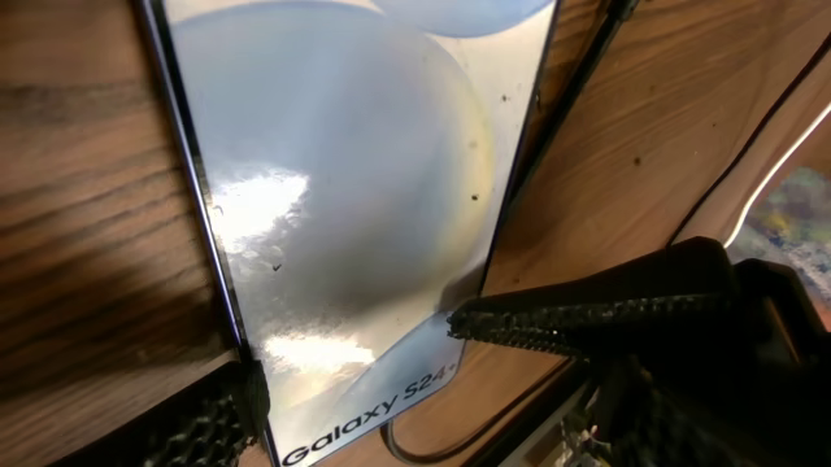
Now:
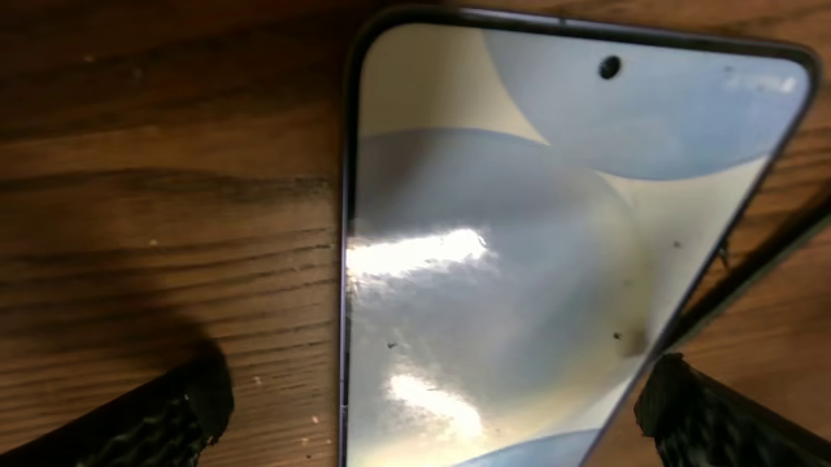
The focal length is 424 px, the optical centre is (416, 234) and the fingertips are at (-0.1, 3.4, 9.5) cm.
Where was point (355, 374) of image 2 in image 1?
[246, 310]
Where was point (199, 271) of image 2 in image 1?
[22, 233]
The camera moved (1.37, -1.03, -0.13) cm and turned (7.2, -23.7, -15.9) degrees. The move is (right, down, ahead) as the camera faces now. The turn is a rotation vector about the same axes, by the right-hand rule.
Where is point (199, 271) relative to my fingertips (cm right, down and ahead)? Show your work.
Same point in image 1: (22, 233)
Lens distortion: small
Without the rotation = (22, 233) rotated by (-7.2, 23.7, 15.9) degrees = (273, 218)
Shift in x = 273 - 199 = 74 px
Pixels from centre = 273 - 416 = -143 px
Depth = (focal length × move right - pixels from centre × move ahead) / shift = (424 × 1.37 - (-143) × (-0.13)) / 74 = (580.88 - 18.59) / 74 = 562.29 / 74 = 7.6 cm
Right of the camera = (x - centre x) × depth / focal length = (199 - 416) × 7.6 / 424 = -3.9 cm
Down from the camera = (y - centre y) × depth / focal length = (271 - 234) × 7.6 / 424 = 0.7 cm
From the fingertips = (right, down, depth) - fingertips = (-3.9, 0.7, 7.6) - (-0.1, 3.4, 9.5) = (-3.8, -2.7, -1.9) cm
Is that point where the fingertips would close? no
